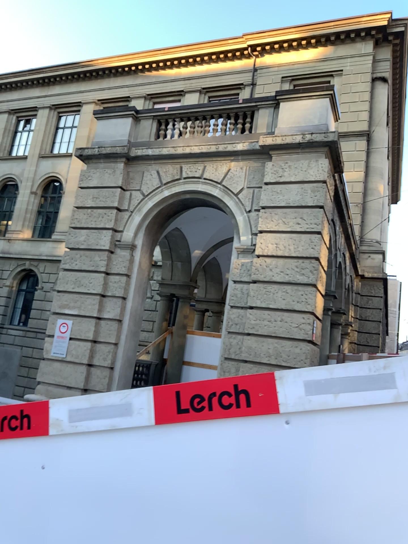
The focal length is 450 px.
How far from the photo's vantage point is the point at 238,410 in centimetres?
170

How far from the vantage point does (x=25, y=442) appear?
1.98 metres

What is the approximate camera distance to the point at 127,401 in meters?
1.84

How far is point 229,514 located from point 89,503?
1.93 feet

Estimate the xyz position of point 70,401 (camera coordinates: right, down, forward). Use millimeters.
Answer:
(-569, 580, 1938)

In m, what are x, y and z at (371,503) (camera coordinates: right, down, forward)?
(0.55, 0.78, 1.48)

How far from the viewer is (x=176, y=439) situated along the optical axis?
5.76ft

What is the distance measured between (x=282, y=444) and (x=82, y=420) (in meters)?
0.83

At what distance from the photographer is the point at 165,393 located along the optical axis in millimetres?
1808

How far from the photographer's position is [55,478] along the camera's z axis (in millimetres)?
1899

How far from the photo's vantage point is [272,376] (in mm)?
1669

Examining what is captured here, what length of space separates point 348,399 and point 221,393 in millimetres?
461

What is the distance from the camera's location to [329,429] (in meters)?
1.58

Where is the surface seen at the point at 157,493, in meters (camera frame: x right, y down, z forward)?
(-0.18, 0.87, 1.73)

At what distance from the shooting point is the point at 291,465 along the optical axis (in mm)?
1595
